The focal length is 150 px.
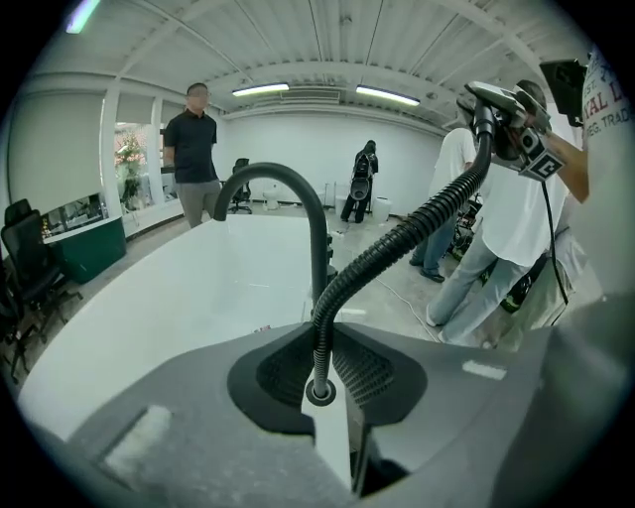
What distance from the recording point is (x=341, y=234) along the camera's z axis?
7.651 ft

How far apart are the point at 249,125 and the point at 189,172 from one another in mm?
3505

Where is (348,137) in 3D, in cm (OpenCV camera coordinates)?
(76.9, -281.8, 316.3)

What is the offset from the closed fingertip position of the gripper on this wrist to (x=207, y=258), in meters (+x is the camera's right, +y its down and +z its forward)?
(-0.646, -0.006, 0.643)

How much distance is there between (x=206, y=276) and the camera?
0.737m

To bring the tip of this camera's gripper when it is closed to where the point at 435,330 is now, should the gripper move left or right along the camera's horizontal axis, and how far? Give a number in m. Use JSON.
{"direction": "right", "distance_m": 0.848}

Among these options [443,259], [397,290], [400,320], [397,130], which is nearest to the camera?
[400,320]

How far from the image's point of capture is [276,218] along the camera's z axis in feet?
3.134

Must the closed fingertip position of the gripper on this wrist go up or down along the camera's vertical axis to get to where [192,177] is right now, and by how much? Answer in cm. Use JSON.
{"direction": "up", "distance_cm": 68.8}

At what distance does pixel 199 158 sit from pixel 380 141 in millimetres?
3913

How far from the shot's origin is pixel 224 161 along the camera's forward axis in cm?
340.8

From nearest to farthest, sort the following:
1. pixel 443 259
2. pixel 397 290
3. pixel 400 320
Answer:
pixel 400 320, pixel 397 290, pixel 443 259

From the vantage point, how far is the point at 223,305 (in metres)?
0.804

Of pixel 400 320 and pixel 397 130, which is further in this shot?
pixel 397 130

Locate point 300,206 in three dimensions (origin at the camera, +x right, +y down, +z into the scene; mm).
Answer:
(-479, -1181, 3937)

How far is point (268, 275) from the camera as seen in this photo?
103.6cm

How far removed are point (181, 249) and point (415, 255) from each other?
2177mm

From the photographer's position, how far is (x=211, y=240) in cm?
78.6

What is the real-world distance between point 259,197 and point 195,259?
3.857 meters

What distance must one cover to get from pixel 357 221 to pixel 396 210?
1.659 metres

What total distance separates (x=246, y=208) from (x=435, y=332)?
367.8 centimetres

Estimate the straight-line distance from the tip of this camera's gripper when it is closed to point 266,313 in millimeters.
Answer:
869

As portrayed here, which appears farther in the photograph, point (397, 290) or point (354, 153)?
point (354, 153)

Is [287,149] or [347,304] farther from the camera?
[287,149]

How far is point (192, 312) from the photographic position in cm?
60.4

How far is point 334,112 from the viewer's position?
9.379ft

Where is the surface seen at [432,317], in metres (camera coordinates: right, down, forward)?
(0.845, 0.495, 0.894)
